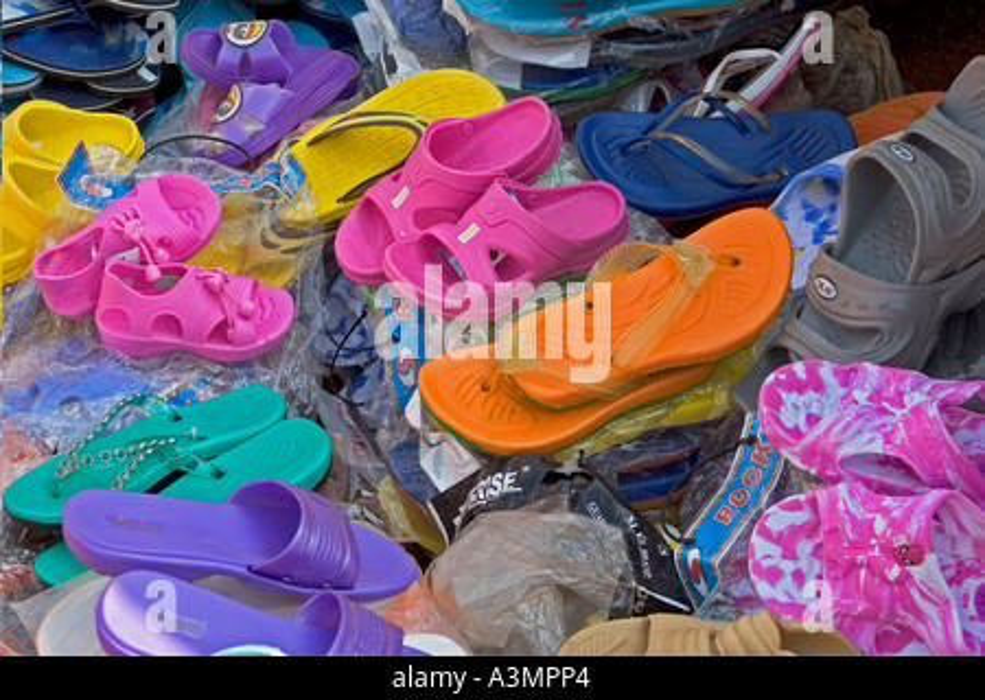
The estimated length of the purple slip-on sandal at (241, 541) is 0.8 feet.
To grasp the blue plastic sandal at (708, 154), the gripper must open about 0.3 feet.
In this image, the depth of the purple slip-on sandal at (241, 541) is roughly 3.8 feet.
Comparing the turquoise flip flop at (226, 475) with the beige sandal at (705, 637), the object at greater depth is the turquoise flip flop.
